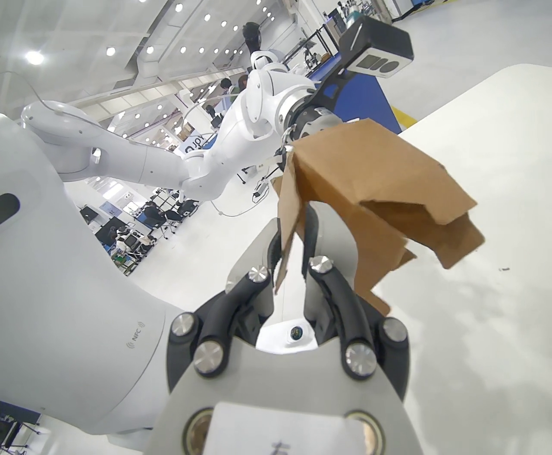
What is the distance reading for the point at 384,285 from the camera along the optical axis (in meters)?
0.348

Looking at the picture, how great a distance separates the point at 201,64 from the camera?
5.729 m

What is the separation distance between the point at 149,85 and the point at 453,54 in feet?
20.784

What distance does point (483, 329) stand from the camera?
0.234 meters

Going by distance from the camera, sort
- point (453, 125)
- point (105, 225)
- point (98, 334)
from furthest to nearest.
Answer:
1. point (105, 225)
2. point (453, 125)
3. point (98, 334)

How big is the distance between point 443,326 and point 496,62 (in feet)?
8.244

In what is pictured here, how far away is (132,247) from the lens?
4.401 metres

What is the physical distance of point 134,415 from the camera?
26.5 centimetres

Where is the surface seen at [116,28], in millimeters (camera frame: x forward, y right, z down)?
(3585, -3169, -3687)

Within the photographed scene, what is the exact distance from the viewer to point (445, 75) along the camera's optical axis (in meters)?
1.950

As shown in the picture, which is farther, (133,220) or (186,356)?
(133,220)

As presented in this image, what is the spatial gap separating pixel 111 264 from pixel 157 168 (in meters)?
0.203

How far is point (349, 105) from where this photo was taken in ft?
4.512

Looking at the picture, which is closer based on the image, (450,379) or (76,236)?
(450,379)

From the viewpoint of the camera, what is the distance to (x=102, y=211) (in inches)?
176.54

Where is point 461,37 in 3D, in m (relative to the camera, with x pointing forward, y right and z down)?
(2.204, 2.118, -2.127)

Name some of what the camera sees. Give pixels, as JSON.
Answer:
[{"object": "carton", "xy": [375, 182]}]
